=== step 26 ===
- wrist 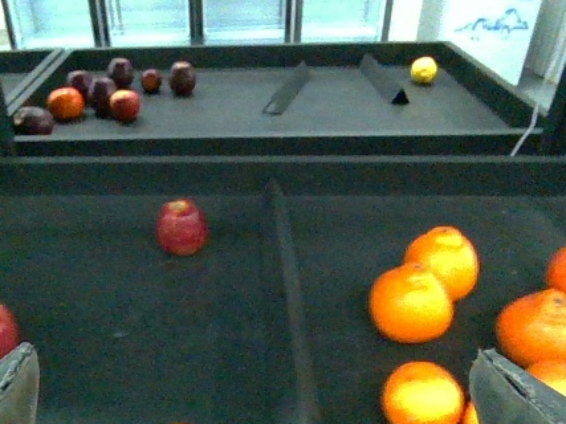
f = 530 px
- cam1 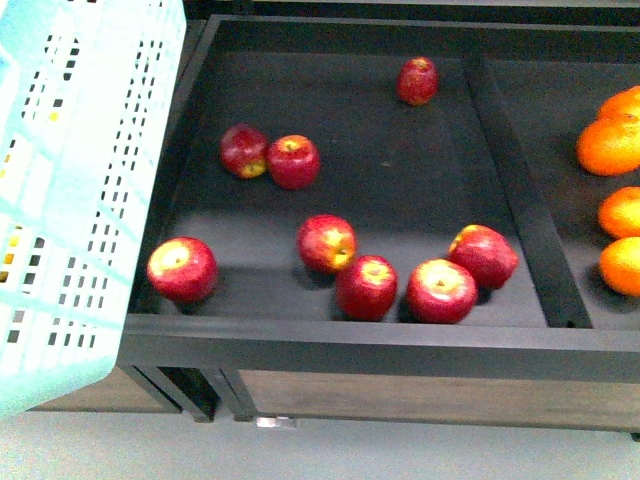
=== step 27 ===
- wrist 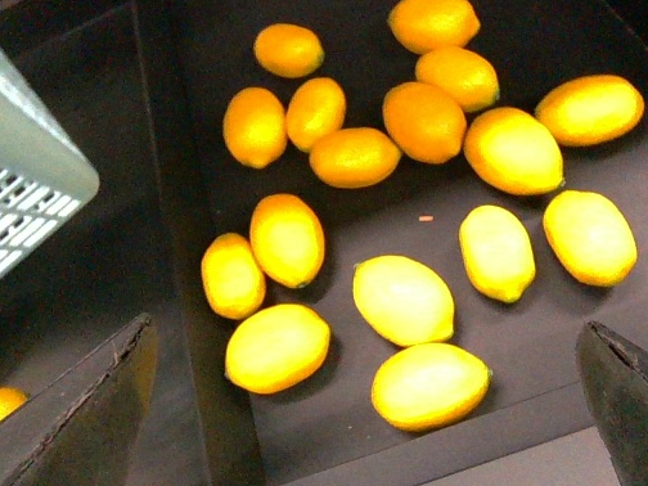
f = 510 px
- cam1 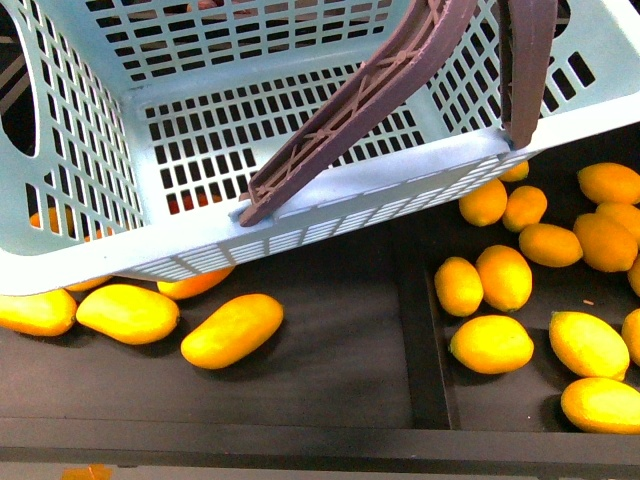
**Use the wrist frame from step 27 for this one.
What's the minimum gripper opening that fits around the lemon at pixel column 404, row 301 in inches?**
3.1 inches.

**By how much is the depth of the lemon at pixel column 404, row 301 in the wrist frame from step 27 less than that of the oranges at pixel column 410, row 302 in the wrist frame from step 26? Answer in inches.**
8.3 inches.

